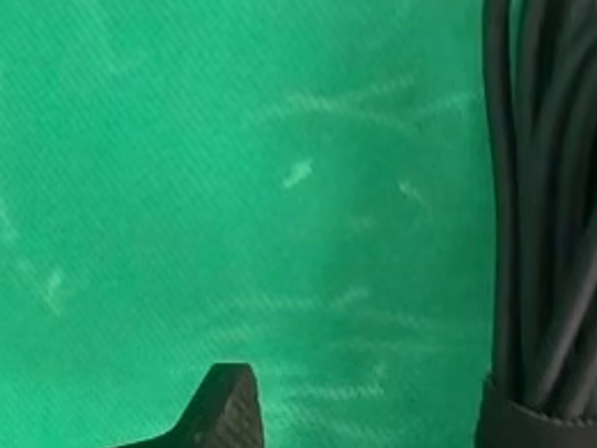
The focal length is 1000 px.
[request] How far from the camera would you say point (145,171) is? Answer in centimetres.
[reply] About 18.6 centimetres.
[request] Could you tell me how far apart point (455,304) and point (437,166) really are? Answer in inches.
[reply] About 1.0 inches.
